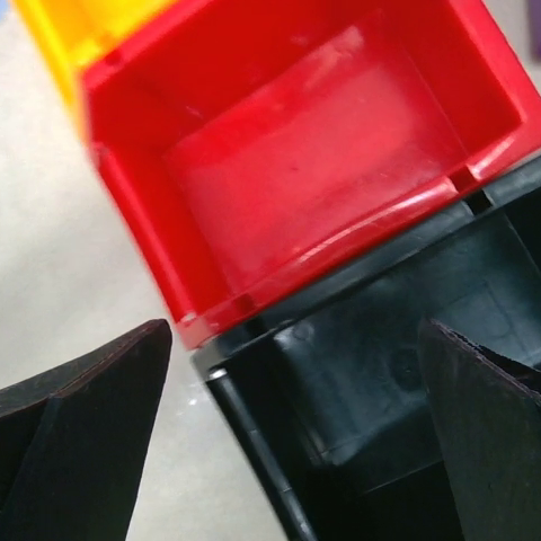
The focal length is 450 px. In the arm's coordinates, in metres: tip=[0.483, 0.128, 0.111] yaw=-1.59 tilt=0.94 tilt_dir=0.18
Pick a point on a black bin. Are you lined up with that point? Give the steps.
Black bin: pixel (531, 267)
Where the gripper would land if lowered straight down: (338, 316)
Offset right in the picture: about 0.094 m
Offset up in the picture: about 0.024 m
Picture right, in the arm's axes = (cos(yaw), sin(yaw)) = (cos(-1.59), sin(-1.59)) = (-0.019, -1.000)
Picture up, in the arm's axes = (-sin(yaw), cos(yaw)) = (1.000, -0.019)
Move = offset right * picture right + offset up * picture up = 0.094 * (-0.019, -1.000) + 0.024 * (1.000, -0.019) = (0.022, -0.094) m
Goal = tip + move = (0.483, 0.128) + (0.022, -0.094) = (0.505, 0.034) m
Length of the move = sqrt(0.022^2 + (-0.094)^2) = 0.097 m
Lined up (within 0.02 m)? 0.097 >= 0.02, so no
